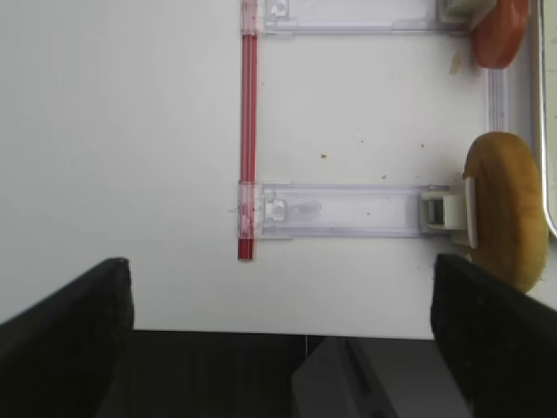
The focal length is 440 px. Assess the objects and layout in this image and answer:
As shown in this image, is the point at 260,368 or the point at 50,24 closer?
the point at 50,24

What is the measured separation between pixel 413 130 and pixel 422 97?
2.3cm

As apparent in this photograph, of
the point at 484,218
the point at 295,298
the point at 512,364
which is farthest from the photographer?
the point at 295,298

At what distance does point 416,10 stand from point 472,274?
24.5 cm

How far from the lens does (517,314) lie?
0.09 m

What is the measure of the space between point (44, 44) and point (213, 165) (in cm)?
14.5

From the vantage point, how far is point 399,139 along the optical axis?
29.2 centimetres

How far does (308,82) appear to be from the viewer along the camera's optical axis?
0.963 ft

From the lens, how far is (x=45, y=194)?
0.30m

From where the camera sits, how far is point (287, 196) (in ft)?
0.96

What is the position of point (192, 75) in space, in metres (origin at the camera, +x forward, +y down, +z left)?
(0.296, -0.092, 0.059)

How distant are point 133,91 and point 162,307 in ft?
0.49

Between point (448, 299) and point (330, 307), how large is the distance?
184mm

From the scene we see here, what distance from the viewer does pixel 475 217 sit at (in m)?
0.24

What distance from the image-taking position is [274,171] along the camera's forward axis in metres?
0.29

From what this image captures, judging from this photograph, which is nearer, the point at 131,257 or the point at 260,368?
the point at 131,257

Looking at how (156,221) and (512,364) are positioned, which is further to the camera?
(156,221)

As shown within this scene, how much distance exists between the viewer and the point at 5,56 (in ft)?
0.98

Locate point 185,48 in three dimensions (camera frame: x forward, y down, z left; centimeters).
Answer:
(29.6, -11.0, 6.4)

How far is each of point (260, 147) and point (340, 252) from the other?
8.9 cm

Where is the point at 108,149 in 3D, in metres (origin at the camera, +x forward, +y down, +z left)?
(0.298, -0.041, 0.116)

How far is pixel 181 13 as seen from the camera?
296 millimetres

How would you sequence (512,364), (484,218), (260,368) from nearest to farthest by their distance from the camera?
(512,364)
(484,218)
(260,368)
